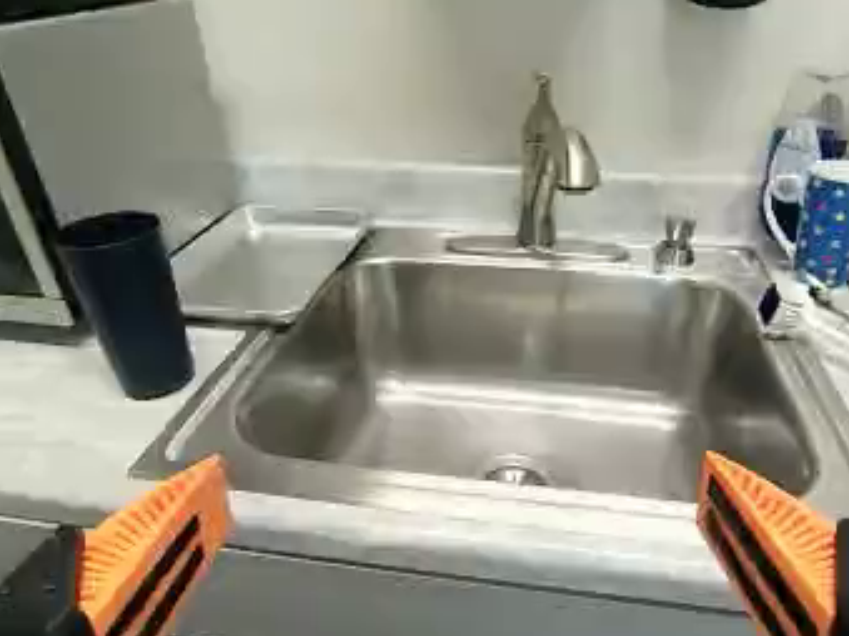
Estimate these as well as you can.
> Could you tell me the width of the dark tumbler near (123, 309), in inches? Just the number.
3.0
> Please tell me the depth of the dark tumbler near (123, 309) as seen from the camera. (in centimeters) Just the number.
50.7
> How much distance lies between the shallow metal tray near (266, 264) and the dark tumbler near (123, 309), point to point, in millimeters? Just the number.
286
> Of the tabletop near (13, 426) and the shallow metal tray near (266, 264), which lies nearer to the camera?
tabletop
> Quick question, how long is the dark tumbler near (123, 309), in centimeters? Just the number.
17.1
